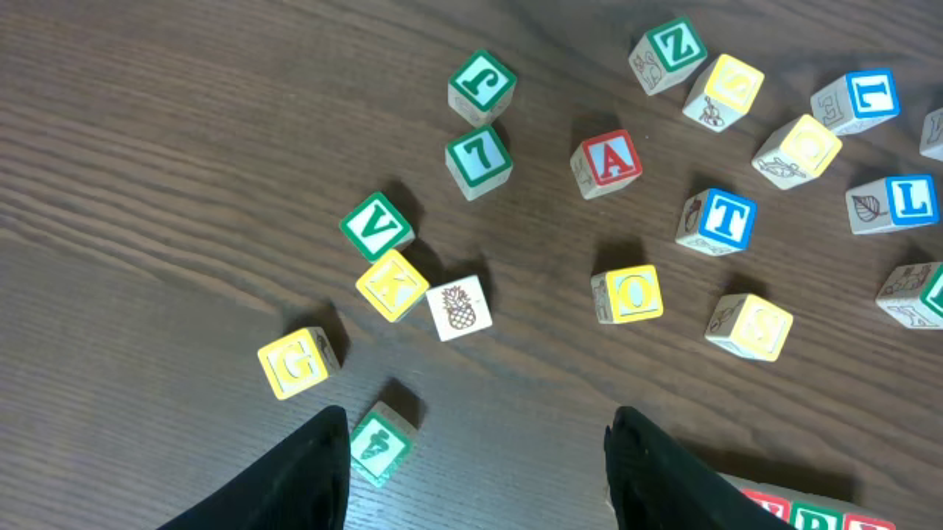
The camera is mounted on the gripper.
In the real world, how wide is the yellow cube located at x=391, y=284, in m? 0.030 meters
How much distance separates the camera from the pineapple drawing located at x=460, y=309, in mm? 264 millimeters
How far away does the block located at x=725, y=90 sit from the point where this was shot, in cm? 28.7 centimeters
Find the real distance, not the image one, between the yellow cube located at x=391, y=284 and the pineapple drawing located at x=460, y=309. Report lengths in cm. 4.1 centimeters
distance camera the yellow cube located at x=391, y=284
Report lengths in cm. 26.4 centimeters
